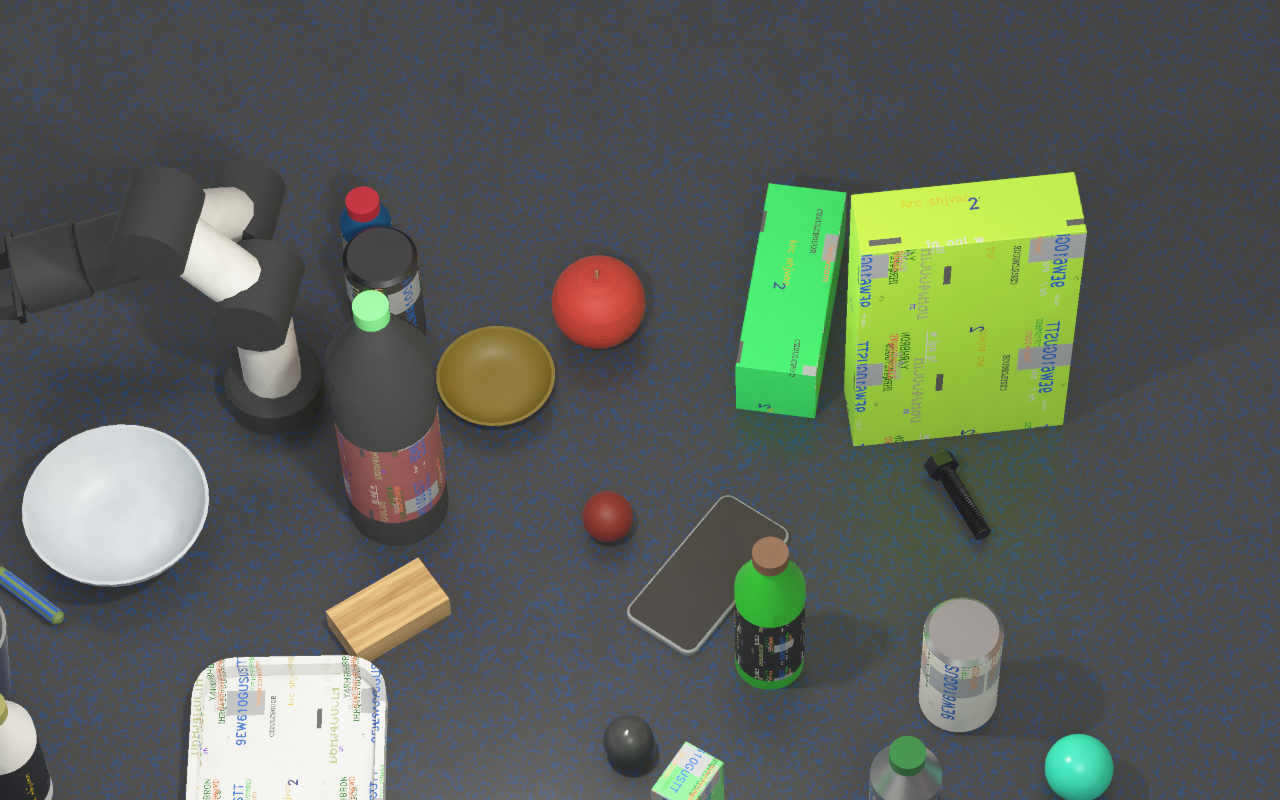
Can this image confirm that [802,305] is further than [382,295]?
Yes

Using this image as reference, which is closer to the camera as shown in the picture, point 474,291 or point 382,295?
point 382,295

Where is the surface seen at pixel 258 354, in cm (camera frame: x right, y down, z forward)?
(-33.1, -4.0, 346.9)

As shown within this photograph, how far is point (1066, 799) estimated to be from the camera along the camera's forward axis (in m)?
3.314

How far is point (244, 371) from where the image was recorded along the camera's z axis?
351.4cm

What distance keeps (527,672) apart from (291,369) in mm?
347

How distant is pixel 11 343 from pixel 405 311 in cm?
37.0

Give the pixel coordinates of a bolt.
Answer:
(957, 491)

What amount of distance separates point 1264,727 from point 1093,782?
17.4 cm

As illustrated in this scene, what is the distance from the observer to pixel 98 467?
3512 mm

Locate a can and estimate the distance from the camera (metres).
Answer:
[960,664], 3.271 metres

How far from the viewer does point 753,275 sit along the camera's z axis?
11.625 feet

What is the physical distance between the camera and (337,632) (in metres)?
3.422

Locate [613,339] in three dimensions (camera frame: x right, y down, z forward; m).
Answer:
(-0.024, -0.054, 3.549)

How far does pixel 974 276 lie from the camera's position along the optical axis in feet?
10.893

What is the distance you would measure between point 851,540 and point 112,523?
2.122ft

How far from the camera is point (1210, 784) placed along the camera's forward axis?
334.0 cm

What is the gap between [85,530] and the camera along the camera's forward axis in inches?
137.58
